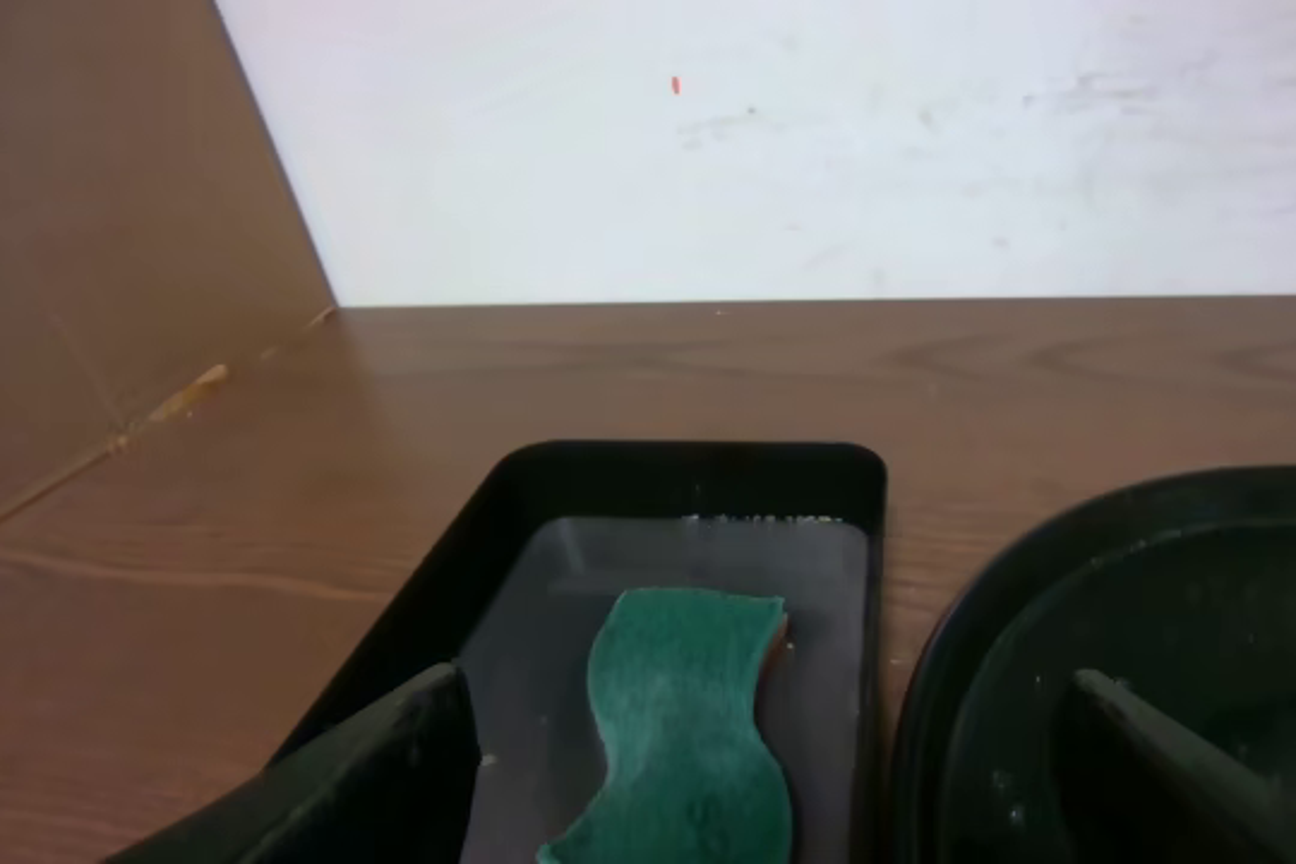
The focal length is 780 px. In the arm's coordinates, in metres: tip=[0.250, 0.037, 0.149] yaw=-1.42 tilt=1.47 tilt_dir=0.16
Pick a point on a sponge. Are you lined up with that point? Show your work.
Sponge: at (692, 802)
Spot straight below the gripper: below the image
Error right in the image: about -0.031 m
Error up in the image: about 0.074 m
Image right, in the arm's axes = (cos(yaw), sin(yaw)) = (cos(-1.42), sin(-1.42)) = (0.150, -0.989)
Image up, in the arm's axes = (-sin(yaw), cos(yaw)) = (0.989, 0.150)
Move = error right * image right + error up * image up = -0.031 * (0.150, -0.989) + 0.074 * (0.989, 0.150) = (0.069, 0.042) m
Goal = tip + move = (0.250, 0.037) + (0.069, 0.042) = (0.319, 0.079) m
Length of the move = sqrt(0.069^2 + 0.042^2) = 0.081 m
Lined up (within 0.02 m)? 0.081 >= 0.02, so no
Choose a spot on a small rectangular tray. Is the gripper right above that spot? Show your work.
Small rectangular tray: at (596, 519)
Spot straight below the gripper: below the image
Error right in the image: about -0.100 m
Error up in the image: about 0.253 m
Image right, in the arm's axes = (cos(yaw), sin(yaw)) = (cos(-1.42), sin(-1.42)) = (0.150, -0.989)
Image up, in the arm's axes = (-sin(yaw), cos(yaw)) = (0.989, 0.150)
Move = error right * image right + error up * image up = -0.100 * (0.150, -0.989) + 0.253 * (0.989, 0.150) = (0.235, 0.137) m
Goal = tip + move = (0.250, 0.037) + (0.235, 0.137) = (0.485, 0.174) m
Length of the move = sqrt(0.235^2 + 0.137^2) = 0.272 m
Lined up (within 0.02 m)? 0.272 >= 0.02, so no
